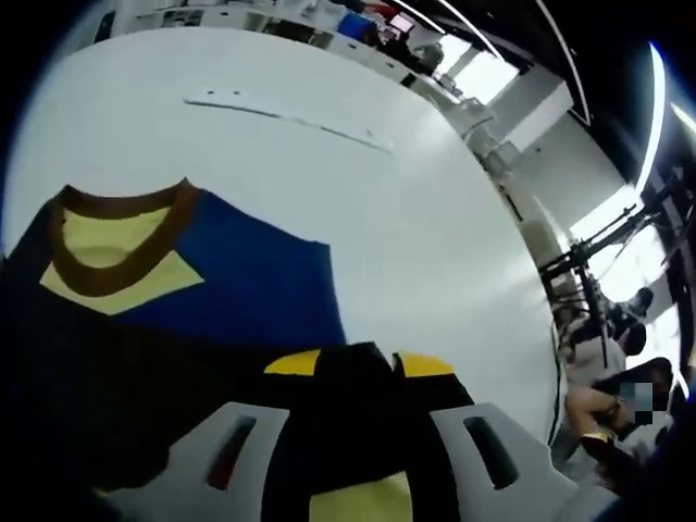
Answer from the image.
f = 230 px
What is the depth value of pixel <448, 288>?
9.0 in from the camera.
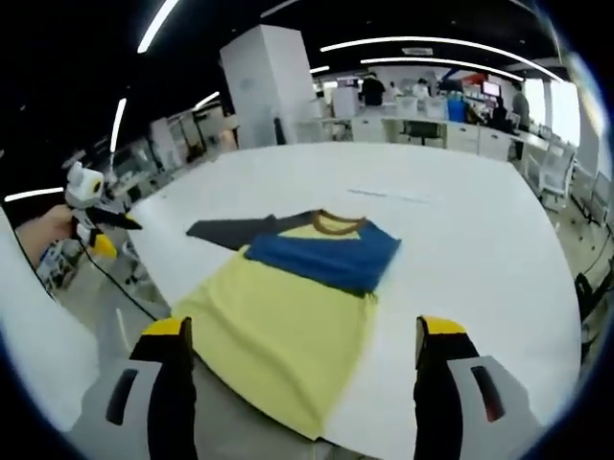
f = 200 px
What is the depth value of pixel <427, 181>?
22.8 in from the camera.
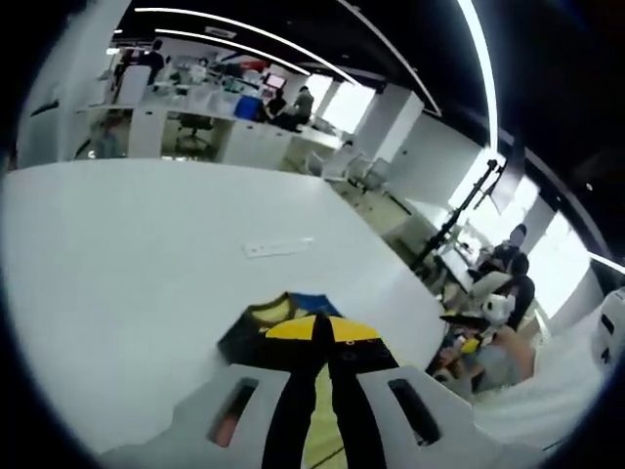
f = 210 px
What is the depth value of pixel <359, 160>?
141.2 in from the camera.
